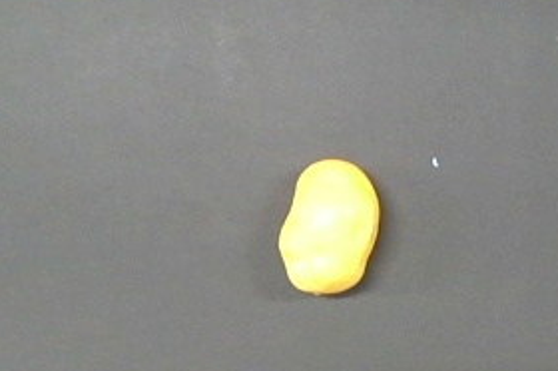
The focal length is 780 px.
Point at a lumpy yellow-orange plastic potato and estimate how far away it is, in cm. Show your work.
Pixel: (333, 220)
Edge pixels: (309, 291), (352, 164)
Apparent size = sqrt((352 - 309)**2 + (291 - 164)**2) = 134 px
Actual size ~ 9.2 cm
Depth = focal length * actual size / apparent size = 780 * 9.2 / 134 = 53.6 cm
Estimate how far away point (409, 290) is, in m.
0.575
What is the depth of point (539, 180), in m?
0.559
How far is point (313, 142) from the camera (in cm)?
56.2
